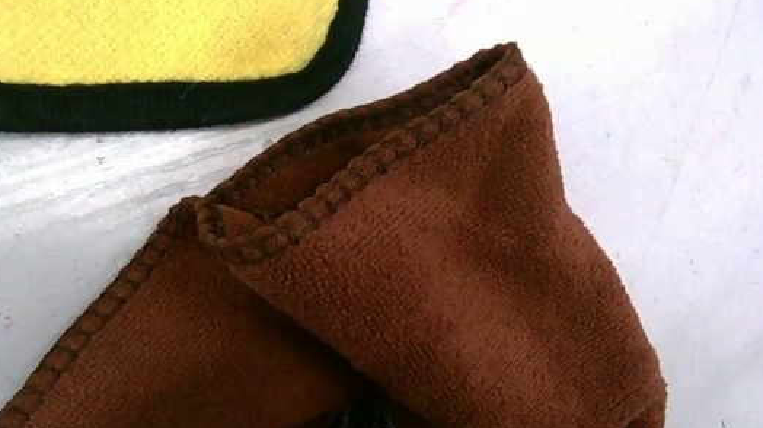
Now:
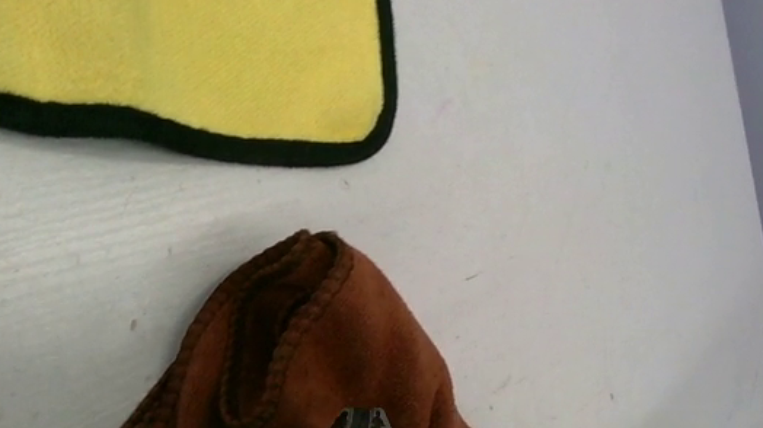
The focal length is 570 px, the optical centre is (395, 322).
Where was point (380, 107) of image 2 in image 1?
[333, 7]
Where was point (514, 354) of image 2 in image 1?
hidden
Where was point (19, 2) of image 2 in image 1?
out of view
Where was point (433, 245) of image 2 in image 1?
hidden
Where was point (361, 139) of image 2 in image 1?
[299, 68]
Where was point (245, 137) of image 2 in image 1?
[60, 87]
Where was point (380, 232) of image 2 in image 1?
hidden
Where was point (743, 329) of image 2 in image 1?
out of view
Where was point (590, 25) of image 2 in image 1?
out of view
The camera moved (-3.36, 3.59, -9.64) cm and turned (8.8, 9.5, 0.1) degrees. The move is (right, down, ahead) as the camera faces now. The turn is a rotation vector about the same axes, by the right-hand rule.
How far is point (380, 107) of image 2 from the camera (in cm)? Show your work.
In image 1: (333, 7)
Lens distortion: small
Corrected for the turn = (333, 7) rotated by (-8.8, -9.5, -0.1) degrees = (242, 106)
Shift in x = 242 - 380 = -138 px
Pixels from centre = 242 - 395 = -153 px
Depth = (focal length · move right - pixels from centre · move ahead) / shift = (570 · (-3.36) - (-153) · (-9.64)) / (-138) = (-1915.2 - 1474.92) / (-138) = -3390.12 / (-138) = 24.6 cm
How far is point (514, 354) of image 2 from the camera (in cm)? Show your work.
In image 1: hidden, so can't triangulate
Estimated depth ≈ 30.1 cm
